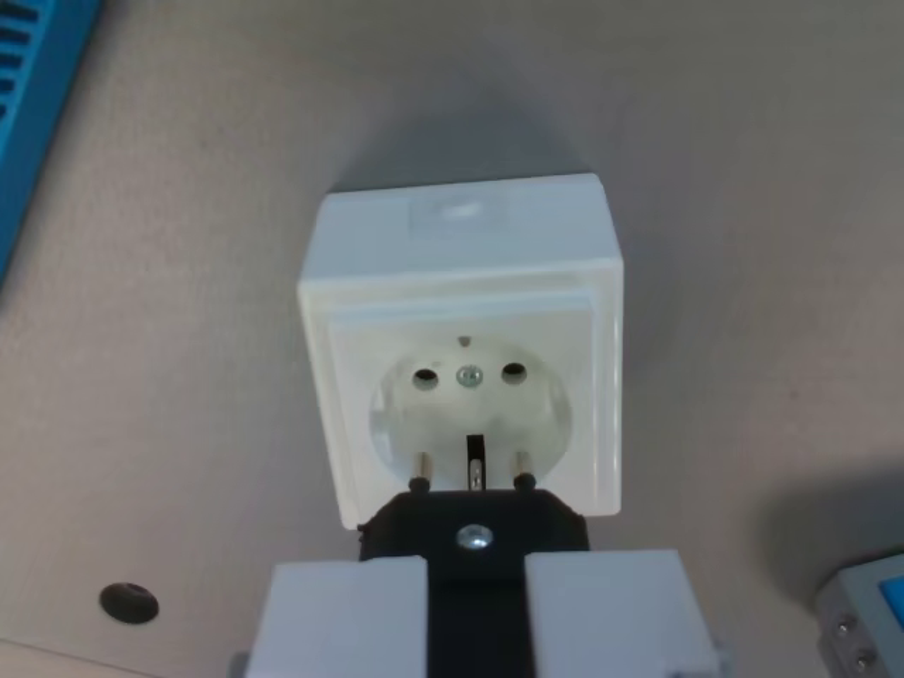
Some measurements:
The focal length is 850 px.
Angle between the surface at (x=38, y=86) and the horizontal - 88 degrees
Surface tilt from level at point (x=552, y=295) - 23 degrees
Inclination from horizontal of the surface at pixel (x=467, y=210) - 88 degrees
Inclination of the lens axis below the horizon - 60 degrees
